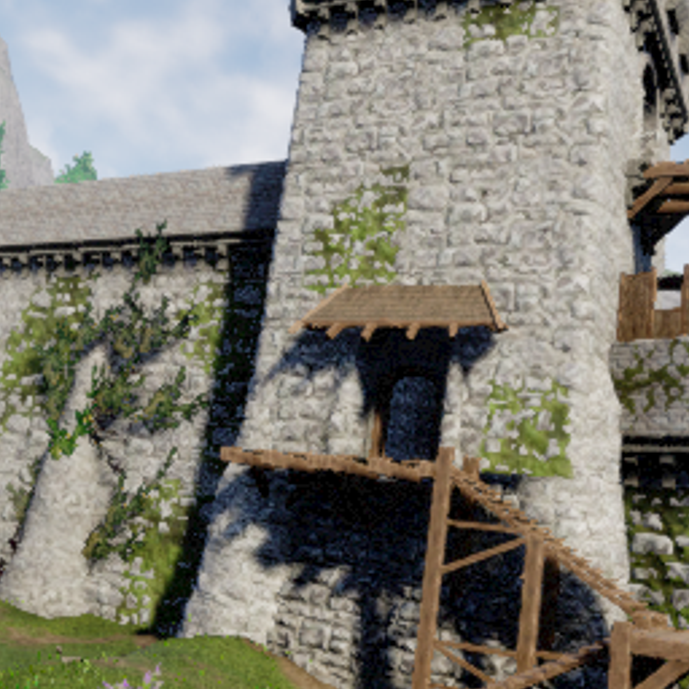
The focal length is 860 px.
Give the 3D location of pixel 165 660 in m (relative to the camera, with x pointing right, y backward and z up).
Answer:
(-3.97, -19.48, -7.15)

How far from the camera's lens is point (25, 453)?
3355cm

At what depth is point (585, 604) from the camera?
19153 millimetres

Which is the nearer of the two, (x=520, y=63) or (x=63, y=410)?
(x=520, y=63)

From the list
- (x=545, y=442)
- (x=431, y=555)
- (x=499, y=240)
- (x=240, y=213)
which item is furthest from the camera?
(x=240, y=213)

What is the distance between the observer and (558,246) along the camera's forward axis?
21.8 m

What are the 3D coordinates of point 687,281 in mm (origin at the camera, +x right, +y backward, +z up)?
(9173, -22377, 1673)

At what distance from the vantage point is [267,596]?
23.3 meters

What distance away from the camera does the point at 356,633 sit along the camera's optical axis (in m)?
21.8

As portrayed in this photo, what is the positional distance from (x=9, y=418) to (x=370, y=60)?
1970 cm

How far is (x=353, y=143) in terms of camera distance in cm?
2586

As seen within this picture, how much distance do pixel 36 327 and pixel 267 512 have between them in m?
15.9

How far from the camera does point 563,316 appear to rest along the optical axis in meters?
21.3

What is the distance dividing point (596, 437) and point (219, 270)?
15574 millimetres

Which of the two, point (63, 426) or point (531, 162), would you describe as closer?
point (531, 162)

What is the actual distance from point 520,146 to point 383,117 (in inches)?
180

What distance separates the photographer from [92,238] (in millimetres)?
33977

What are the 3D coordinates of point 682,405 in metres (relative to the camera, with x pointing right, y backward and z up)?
(8.52, -21.01, -1.52)

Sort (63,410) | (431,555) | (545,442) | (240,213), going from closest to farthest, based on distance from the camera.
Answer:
(431,555) → (545,442) → (240,213) → (63,410)

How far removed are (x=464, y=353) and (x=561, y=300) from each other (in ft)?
9.34

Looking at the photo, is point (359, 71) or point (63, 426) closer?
point (359, 71)

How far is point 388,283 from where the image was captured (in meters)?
24.0

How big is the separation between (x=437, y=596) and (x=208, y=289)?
52.1 feet
